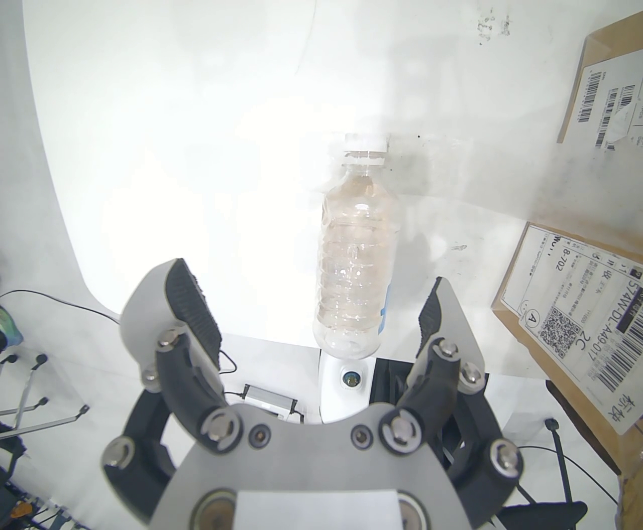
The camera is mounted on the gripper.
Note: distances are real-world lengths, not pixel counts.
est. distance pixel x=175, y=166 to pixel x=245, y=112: 9 centimetres
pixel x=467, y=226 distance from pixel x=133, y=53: 33 centimetres
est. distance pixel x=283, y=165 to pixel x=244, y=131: 4 centimetres
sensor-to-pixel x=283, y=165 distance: 21 centimetres
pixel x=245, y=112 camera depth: 19 centimetres
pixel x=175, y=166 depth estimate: 22 centimetres
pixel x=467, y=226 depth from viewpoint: 21 centimetres
